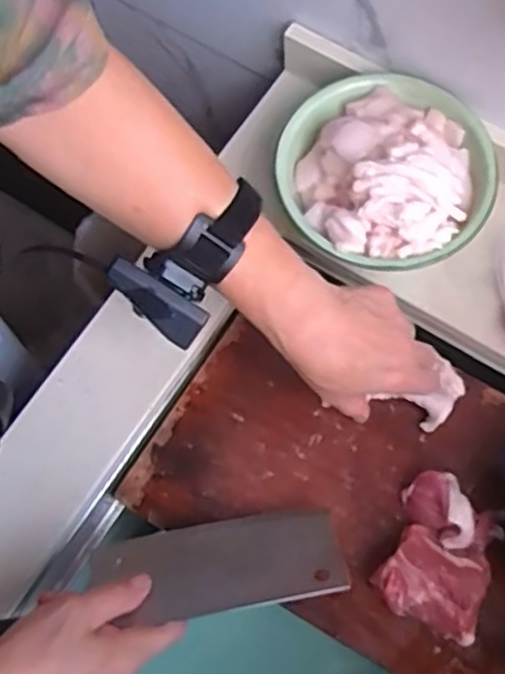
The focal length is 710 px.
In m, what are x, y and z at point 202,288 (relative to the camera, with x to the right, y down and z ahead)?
(-0.031, -0.030, 0.471)

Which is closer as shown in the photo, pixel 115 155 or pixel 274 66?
pixel 115 155

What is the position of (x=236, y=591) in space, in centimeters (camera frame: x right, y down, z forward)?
(-1.1, 17.4, 46.9)

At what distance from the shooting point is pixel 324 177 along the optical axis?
23.08 inches

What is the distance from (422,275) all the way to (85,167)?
1.030 feet

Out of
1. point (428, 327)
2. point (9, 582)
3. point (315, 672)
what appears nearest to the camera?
point (9, 582)

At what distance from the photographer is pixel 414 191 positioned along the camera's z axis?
0.544 metres

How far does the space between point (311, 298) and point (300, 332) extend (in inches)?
0.93

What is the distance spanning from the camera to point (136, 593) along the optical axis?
463 millimetres

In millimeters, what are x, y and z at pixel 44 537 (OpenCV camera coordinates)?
(-162, 158, 557)

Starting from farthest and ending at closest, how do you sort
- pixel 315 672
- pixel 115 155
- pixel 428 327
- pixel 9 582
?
pixel 315 672 > pixel 428 327 > pixel 9 582 > pixel 115 155

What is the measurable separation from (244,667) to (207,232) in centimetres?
48.6

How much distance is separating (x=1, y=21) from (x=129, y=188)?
0.370ft

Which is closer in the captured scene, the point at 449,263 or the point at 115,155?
the point at 115,155

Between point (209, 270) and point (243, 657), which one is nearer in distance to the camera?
point (209, 270)

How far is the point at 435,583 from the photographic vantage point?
494 millimetres

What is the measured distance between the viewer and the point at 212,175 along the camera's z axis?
44.5 centimetres

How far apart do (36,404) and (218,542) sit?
191 millimetres

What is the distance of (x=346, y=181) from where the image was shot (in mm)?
572

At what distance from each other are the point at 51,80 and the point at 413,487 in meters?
0.369

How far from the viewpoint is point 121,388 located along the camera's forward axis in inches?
23.62

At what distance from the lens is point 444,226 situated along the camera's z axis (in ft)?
1.845

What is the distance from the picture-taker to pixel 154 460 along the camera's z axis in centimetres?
58.1
